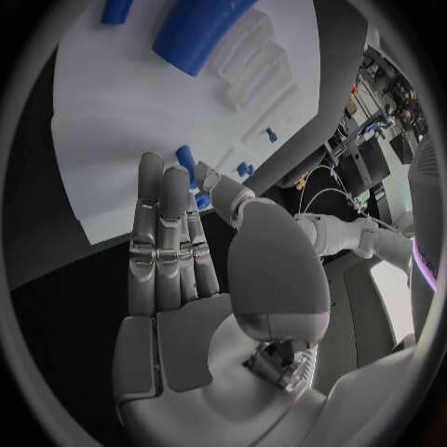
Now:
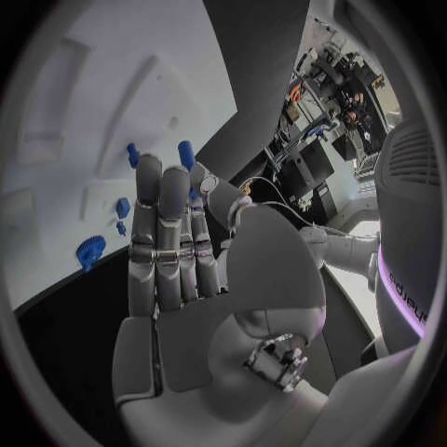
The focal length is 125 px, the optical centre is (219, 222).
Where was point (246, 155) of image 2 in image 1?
[312, 147]
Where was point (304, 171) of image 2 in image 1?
[362, 169]
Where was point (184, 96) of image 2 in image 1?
[297, 105]
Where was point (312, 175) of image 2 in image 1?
[369, 174]
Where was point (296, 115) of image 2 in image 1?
[354, 108]
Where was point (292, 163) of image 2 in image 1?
[351, 158]
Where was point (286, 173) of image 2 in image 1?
[344, 168]
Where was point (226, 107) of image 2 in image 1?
[312, 111]
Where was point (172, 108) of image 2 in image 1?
[291, 111]
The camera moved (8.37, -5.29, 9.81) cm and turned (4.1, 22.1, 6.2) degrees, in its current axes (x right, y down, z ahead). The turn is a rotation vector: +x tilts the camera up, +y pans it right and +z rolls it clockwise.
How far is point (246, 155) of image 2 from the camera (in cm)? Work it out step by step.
Match in image 1: (312, 147)
Lens distortion: too large to triangulate
Depth ≈ 48.0 cm
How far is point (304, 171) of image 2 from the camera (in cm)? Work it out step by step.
Match in image 1: (362, 169)
Lens distortion: too large to triangulate
Depth ≈ 95.7 cm
